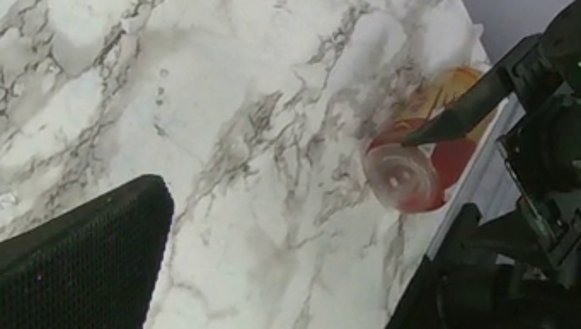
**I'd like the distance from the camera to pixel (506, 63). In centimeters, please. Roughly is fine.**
49 cm

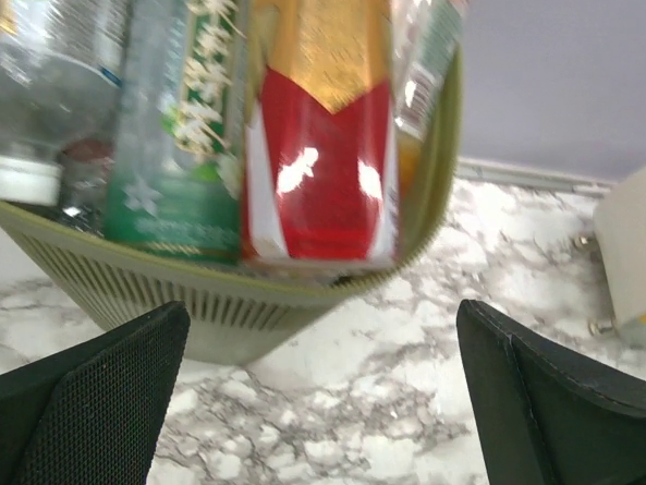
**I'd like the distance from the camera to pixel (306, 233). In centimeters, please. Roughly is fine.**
17 cm

